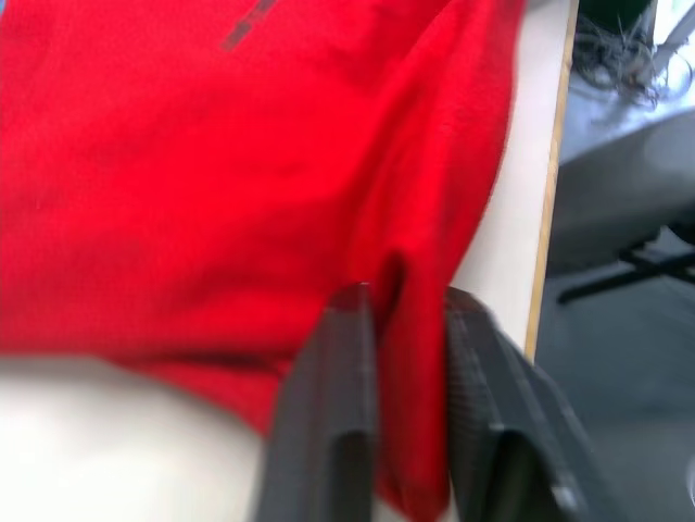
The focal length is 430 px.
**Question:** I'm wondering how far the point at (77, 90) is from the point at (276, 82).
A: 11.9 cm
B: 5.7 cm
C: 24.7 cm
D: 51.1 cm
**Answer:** B

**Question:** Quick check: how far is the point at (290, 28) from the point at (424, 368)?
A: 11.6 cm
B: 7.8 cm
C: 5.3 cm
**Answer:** A

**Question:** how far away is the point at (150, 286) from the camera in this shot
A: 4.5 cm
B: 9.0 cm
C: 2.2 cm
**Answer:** B

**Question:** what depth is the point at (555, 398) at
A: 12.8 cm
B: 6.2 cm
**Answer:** B

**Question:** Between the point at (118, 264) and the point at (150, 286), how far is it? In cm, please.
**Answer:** 1.3 cm

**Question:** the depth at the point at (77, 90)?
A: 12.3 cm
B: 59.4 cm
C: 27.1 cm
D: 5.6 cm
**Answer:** A

